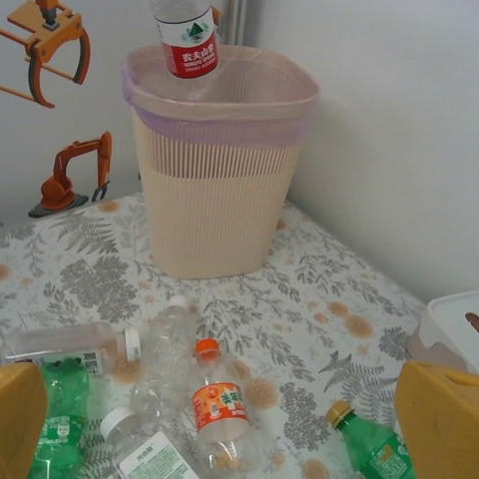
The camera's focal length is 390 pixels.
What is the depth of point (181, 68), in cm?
44.3
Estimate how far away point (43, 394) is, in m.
0.095
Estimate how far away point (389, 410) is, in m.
0.494
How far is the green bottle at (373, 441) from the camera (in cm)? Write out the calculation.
Real span ~ 5.3 cm
Opposite edges: (349, 454), (393, 431)
Span in the image = sqrt((393 - 349)**2 + (454 - 431)**2) = 50 px
Depth = focal length * real span / span in the image = 390 * 5.3 / 50 = 41.3 cm
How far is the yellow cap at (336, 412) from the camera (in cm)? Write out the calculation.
Real span ~ 2.9 cm
Opposite edges: (328, 421), (347, 403)
Span in the image = sqrt((347 - 328)**2 + (421 - 403)**2) = 26 px
Depth = focal length * real span / span in the image = 390 * 2.9 / 26 = 43.5 cm
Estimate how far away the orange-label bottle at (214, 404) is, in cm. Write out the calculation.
Real span ~ 5.4 cm
Opposite edges: (194, 410), (241, 398)
Span in the image = sqrt((241 - 194)**2 + (410 - 398)**2) = 49 px
Depth = focal length * real span / span in the image = 390 * 5.4 / 49 = 43.0 cm
